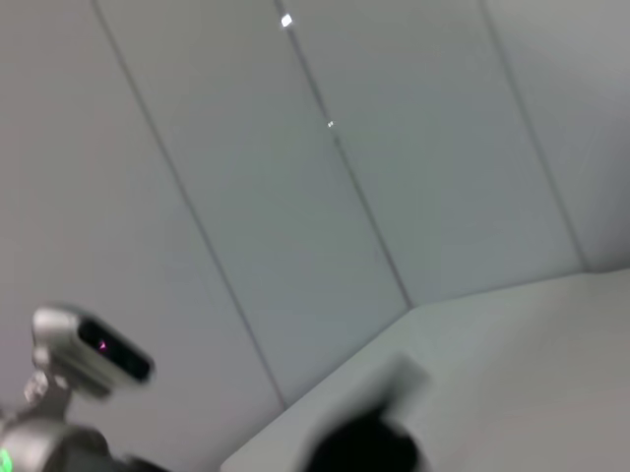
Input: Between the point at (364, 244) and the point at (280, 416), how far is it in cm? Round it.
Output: 39 cm
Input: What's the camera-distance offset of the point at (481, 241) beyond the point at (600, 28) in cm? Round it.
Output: 26 cm
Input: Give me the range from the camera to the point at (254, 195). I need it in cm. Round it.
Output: 109 cm
